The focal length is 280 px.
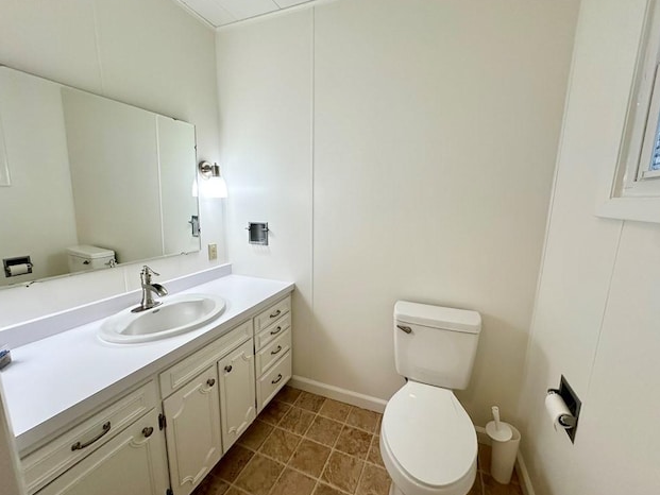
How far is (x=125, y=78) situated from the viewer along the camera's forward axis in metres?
1.39

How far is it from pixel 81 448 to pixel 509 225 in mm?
1857

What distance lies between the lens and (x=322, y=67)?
5.29ft

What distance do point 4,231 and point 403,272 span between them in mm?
1737

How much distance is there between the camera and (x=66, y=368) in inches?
37.3

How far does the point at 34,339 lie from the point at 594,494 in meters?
2.03

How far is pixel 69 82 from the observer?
119 cm

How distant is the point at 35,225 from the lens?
3.63 ft

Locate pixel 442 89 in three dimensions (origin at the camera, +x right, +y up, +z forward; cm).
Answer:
(57, 80, 141)

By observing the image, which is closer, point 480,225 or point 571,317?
point 571,317

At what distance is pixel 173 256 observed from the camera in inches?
67.0

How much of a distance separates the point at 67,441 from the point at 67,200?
0.93 meters

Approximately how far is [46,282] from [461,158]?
196 cm

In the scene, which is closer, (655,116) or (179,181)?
(655,116)

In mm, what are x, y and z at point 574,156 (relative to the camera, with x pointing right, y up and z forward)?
(993, 368, 1123)

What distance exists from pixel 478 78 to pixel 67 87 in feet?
6.01

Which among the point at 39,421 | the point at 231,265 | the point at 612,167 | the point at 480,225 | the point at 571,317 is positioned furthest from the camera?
the point at 231,265

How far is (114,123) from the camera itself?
1345mm

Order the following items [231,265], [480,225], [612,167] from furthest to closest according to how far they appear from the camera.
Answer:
[231,265] > [480,225] > [612,167]

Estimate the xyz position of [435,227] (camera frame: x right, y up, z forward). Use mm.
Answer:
(577, 107, 1518)

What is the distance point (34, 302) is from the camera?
1.13m

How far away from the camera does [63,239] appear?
3.90 ft

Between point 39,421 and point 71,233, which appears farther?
point 71,233
